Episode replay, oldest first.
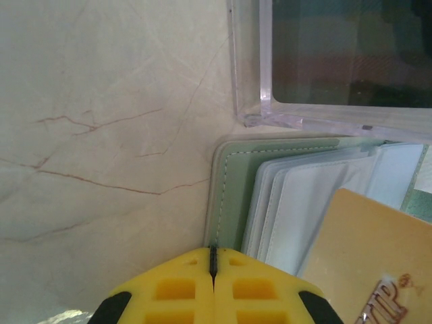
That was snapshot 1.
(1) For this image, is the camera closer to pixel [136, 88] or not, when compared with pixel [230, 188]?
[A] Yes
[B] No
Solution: [A] Yes
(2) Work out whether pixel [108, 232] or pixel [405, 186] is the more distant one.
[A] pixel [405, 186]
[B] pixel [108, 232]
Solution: [A] pixel [405, 186]
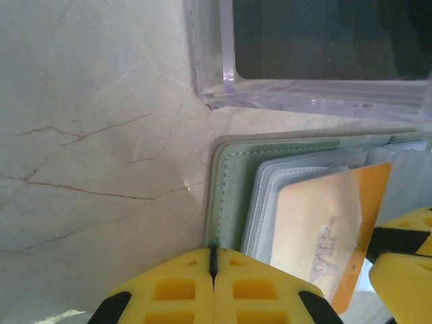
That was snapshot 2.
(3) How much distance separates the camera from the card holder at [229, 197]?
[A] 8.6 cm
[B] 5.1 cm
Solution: [A] 8.6 cm
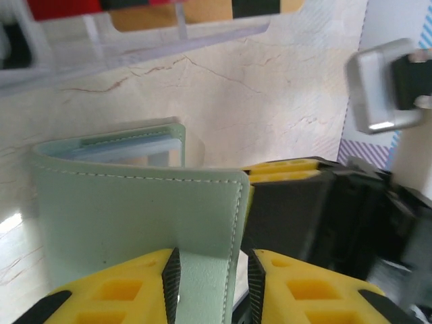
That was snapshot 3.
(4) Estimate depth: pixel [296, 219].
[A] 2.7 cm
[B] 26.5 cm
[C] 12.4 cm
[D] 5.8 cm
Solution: [C] 12.4 cm
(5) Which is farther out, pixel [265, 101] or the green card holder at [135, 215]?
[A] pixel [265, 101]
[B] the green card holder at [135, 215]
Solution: [A] pixel [265, 101]
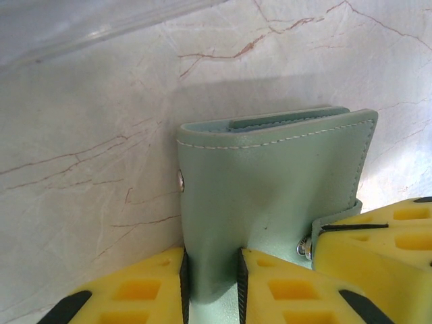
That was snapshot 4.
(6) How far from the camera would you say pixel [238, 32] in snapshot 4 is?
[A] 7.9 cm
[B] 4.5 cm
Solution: [A] 7.9 cm
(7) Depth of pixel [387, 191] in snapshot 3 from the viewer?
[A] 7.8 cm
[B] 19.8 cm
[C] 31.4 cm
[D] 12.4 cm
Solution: [D] 12.4 cm
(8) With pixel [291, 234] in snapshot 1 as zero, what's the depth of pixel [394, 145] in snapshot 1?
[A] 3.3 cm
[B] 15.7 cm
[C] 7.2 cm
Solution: [A] 3.3 cm
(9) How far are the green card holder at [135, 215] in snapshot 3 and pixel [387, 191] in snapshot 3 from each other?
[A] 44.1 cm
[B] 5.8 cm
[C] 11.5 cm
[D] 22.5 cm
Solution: [C] 11.5 cm
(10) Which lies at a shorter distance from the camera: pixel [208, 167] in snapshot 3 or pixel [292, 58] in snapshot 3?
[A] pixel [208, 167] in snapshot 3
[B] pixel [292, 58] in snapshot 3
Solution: [A] pixel [208, 167] in snapshot 3
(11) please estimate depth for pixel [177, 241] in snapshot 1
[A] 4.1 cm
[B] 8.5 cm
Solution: [B] 8.5 cm
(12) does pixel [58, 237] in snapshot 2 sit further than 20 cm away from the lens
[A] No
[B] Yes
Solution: [A] No
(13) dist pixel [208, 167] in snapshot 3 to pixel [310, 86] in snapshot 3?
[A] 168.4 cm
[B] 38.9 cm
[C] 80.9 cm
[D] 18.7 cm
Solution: [D] 18.7 cm
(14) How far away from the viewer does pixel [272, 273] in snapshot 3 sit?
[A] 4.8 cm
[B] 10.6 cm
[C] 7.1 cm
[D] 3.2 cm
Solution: [C] 7.1 cm
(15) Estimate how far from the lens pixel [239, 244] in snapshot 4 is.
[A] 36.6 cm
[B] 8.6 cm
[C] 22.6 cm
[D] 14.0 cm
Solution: [B] 8.6 cm
